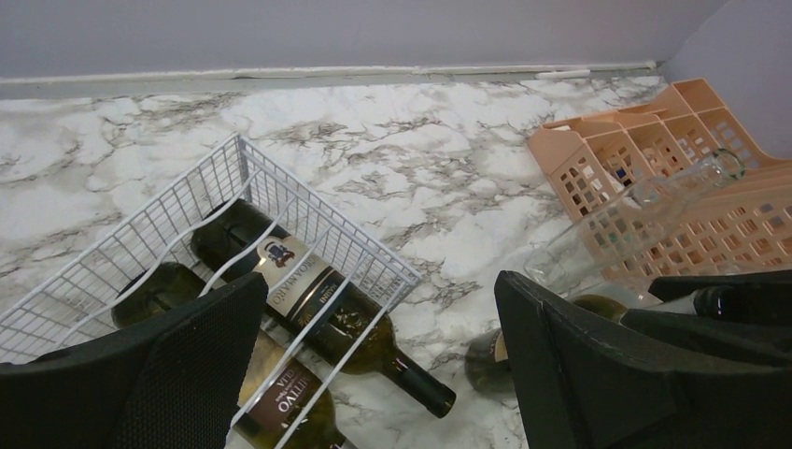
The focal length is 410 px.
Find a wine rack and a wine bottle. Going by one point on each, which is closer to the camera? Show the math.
Wine rack: at (59, 317), depth ≈ 38.0 cm
Wine bottle: at (487, 369), depth ≈ 43.1 cm
Compare the depths: 38.0 < 43.1
Answer: wine rack
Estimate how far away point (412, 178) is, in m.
0.547
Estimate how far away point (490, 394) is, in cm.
45.2
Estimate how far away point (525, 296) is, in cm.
11.8
